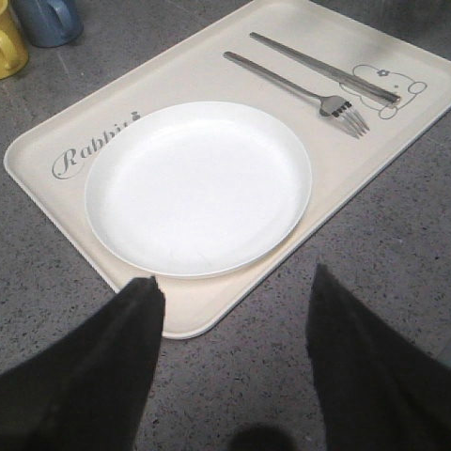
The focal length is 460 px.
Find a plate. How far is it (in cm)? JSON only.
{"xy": [200, 187], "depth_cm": 38.8}
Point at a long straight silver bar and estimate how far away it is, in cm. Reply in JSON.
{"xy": [357, 84], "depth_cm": 46.0}
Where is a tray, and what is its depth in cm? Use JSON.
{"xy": [48, 160], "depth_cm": 42.5}
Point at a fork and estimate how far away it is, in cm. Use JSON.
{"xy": [334, 105], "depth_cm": 43.5}
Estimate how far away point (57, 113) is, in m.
0.470
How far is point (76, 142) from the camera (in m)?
0.437
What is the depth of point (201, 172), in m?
0.399
